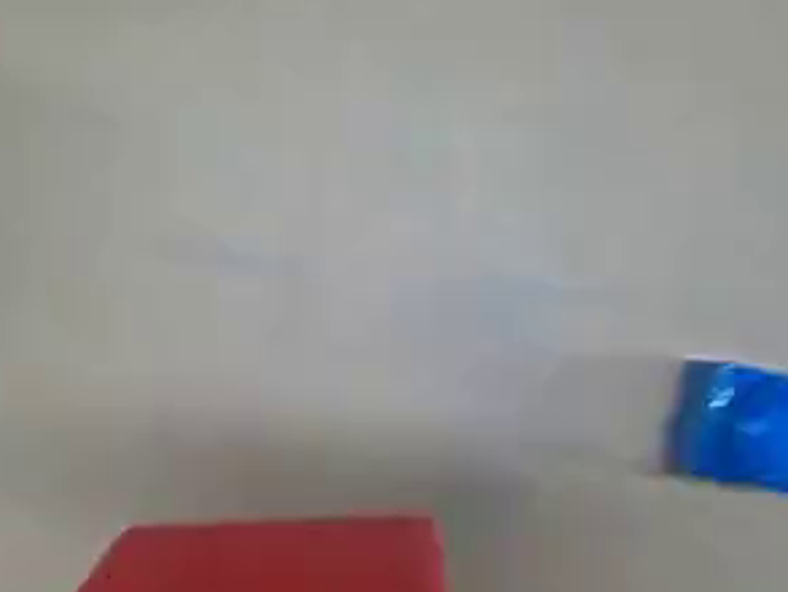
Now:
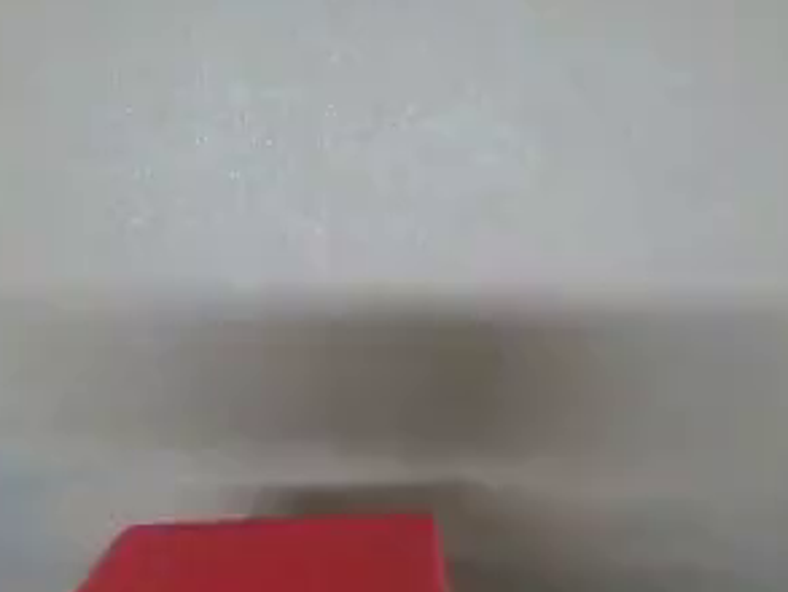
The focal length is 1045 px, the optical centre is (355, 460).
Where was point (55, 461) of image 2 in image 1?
[566, 284]
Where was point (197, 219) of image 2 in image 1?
[703, 127]
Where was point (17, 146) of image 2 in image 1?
[585, 57]
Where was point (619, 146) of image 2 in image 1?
out of view
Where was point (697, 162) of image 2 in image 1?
out of view
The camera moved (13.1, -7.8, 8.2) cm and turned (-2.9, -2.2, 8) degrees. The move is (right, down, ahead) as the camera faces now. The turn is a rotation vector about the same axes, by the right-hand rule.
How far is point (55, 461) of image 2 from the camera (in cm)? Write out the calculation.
In image 1: (566, 284)
Lens distortion: small
Corrected for the turn = (566, 284) rotated by (2.9, 2.2, -8) degrees = (580, 196)
Disparity in x = 580 - 55 = 525 px
Pixels from centre = 580 - 355 = 225 px
Depth = (focal length * move right - pixels from centre * move ahead) / disparity = (1045 * 13.1 - 225 * 8.2) / 525 = (13689.5 - 1845) / 525 = 11844.5 / 525 = 22.6 cm
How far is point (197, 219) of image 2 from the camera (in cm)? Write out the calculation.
In image 1: (703, 127)
Lens distortion: small
Corrected for the turn = (703, 127) rotated by (2.9, 2.2, -8) degrees = (700, 13)
Disparity in x = 700 - 197 = 503 px
Pixels from centre = 700 - 355 = 345 px
Depth = (focal length * move right - pixels from centre * move ahead) / disparity = (1045 * 13.1 - 345 * 8.2) / 503 = (13689.5 - 2829) / 503 = 10860.5 / 503 = 21.6 cm
